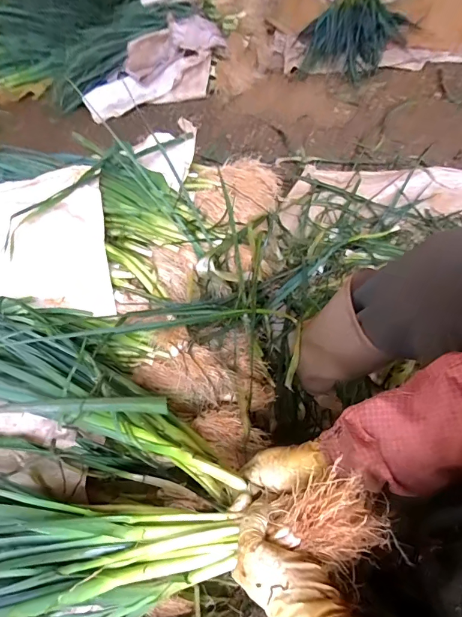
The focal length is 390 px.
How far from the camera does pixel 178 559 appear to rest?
0.350 metres

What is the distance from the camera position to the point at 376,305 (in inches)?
20.82

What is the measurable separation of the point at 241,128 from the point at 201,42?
39.6cm

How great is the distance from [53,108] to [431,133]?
154.7 cm

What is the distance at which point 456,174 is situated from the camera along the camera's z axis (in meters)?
1.243

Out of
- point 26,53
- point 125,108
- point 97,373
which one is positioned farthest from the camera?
point 26,53

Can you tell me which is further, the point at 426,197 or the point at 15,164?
the point at 426,197

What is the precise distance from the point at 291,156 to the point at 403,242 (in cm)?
53.6

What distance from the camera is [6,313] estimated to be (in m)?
0.670

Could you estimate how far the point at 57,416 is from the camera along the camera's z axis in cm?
49.8

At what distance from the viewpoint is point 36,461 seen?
49.6 centimetres

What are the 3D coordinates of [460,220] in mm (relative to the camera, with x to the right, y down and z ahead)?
(621, -214, 1158)

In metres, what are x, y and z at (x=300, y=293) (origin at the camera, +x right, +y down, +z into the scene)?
(0.150, -0.017, 0.877)

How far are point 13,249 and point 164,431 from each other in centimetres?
46.7

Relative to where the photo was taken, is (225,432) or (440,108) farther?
(440,108)

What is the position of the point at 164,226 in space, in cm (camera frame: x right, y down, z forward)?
(-12.6, -13.8, 76.5)

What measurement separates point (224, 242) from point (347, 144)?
2.889ft

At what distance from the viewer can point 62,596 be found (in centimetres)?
34.6

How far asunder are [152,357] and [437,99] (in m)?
1.489

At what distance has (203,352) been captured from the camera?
2.021ft

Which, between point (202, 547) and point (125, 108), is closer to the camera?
point (202, 547)

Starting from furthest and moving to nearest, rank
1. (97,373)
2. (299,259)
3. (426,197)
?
(426,197) > (299,259) > (97,373)

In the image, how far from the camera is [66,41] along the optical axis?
207.0 centimetres
